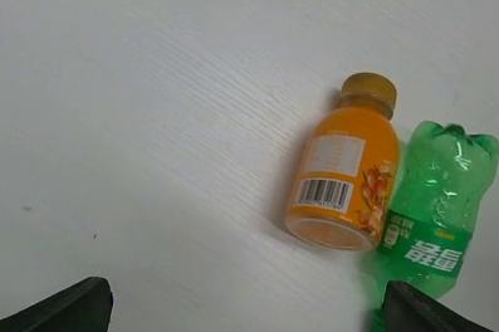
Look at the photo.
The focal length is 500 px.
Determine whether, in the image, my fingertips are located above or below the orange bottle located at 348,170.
below
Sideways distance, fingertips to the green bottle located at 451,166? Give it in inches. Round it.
right by 5
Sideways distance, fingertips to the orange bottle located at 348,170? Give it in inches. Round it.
right by 2
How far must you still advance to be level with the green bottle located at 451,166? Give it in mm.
158
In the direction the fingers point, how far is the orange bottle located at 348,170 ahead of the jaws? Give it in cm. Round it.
14
